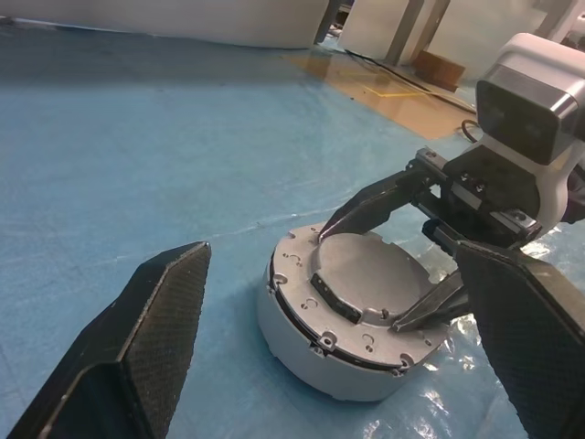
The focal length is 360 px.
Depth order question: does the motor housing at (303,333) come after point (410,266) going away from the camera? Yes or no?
no
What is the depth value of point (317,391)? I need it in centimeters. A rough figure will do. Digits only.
17
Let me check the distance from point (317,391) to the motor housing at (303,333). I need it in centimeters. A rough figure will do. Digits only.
3
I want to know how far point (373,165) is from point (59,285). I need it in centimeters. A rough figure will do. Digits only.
32
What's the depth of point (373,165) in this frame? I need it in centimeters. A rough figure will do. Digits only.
40
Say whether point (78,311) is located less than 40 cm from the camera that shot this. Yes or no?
yes
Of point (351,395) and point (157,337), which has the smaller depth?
point (157,337)
